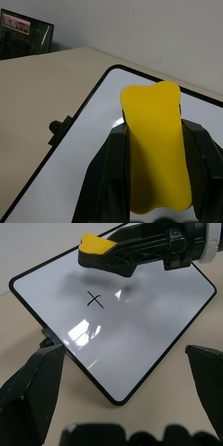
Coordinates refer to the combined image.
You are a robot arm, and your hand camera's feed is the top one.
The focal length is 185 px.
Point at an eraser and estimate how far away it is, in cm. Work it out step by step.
Location: (156, 144)
Edge pixels: (149, 85), (161, 206)
Size in pixels = sqrt((161 - 149)**2 + (206 - 85)**2) = 122 px
Real size ~ 6.3 cm
Depth = focal length * real size / size in pixels = 185 * 6.3 / 122 = 9.6 cm
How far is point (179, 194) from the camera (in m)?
0.09
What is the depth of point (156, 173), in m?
0.09
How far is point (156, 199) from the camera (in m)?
0.09
